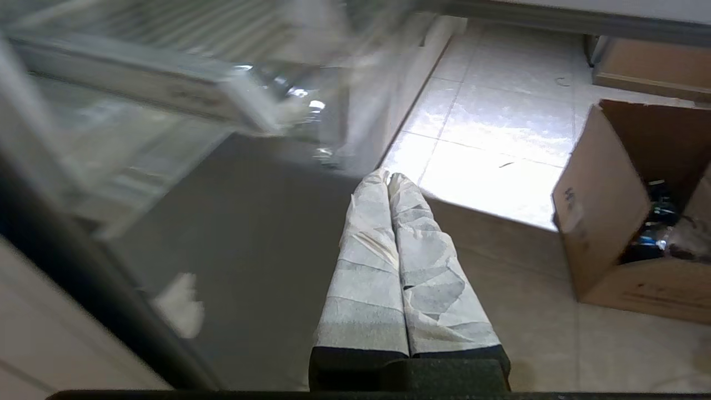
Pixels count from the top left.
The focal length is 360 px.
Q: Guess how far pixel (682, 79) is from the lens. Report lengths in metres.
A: It's about 1.924 m away.
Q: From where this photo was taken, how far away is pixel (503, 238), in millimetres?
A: Pixel (503, 238) sits about 1303 mm away.
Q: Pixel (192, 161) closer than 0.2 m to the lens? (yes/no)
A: no
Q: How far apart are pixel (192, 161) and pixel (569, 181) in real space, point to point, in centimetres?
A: Close to 129.7 cm.
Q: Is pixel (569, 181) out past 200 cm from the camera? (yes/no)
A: no
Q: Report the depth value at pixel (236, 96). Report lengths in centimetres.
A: The camera is 24.9 cm from pixel (236, 96).
